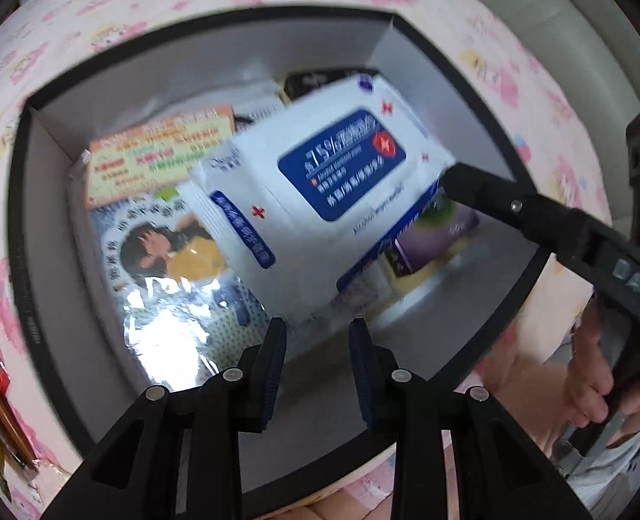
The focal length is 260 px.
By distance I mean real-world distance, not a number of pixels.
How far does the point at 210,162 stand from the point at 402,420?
0.155 meters

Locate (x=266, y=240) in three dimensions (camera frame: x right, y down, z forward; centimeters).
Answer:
(-2.8, -1.1, 13.9)

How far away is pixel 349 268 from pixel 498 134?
0.502ft

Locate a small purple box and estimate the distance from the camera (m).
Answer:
[437, 233], 0.182 m

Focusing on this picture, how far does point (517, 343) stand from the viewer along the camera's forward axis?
21.7 centimetres

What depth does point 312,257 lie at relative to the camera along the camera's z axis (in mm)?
146

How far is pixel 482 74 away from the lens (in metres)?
0.256

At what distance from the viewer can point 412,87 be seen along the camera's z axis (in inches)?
7.19

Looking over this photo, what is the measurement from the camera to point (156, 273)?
0.120m

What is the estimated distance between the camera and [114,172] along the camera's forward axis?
118 millimetres

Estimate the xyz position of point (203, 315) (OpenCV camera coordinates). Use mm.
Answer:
(-60, 29, 125)

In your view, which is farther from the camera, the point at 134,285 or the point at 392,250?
the point at 392,250

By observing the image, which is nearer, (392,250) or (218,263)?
(218,263)

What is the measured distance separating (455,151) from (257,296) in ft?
0.632

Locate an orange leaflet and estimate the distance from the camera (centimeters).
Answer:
[160,152], 13.0 centimeters

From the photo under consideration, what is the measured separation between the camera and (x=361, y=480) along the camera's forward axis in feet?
0.541

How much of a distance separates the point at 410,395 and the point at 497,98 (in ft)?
1.263

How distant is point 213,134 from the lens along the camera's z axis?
14.1cm

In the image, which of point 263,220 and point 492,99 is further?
point 492,99
